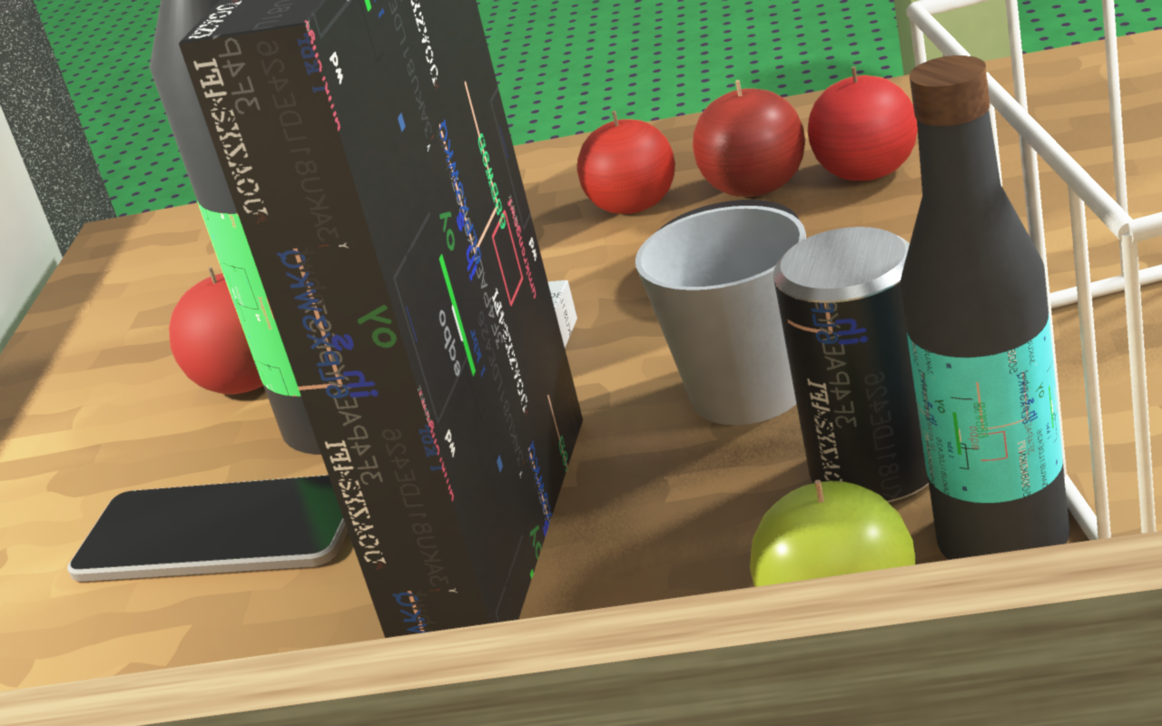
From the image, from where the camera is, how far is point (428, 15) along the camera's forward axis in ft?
2.592

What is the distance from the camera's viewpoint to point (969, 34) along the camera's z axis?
225.6cm

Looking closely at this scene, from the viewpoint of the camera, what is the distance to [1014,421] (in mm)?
754

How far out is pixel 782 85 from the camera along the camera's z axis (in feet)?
9.719

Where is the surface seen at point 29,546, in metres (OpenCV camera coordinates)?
(-0.308, 0.103, 0.993)

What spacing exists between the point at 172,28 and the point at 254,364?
9.21 inches

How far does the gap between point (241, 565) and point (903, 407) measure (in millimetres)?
351

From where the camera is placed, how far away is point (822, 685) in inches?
15.89

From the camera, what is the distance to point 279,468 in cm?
100.8

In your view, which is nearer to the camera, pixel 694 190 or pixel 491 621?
pixel 491 621

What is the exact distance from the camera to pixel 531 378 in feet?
2.932

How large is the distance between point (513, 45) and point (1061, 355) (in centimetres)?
257.8

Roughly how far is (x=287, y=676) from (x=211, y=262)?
2.894 ft

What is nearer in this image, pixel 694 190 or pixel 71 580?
pixel 71 580

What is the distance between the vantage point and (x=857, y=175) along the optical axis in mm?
1138

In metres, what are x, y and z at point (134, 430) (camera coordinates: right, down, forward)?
(-0.272, 0.041, 1.083)

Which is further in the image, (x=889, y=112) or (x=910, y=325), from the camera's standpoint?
(x=889, y=112)
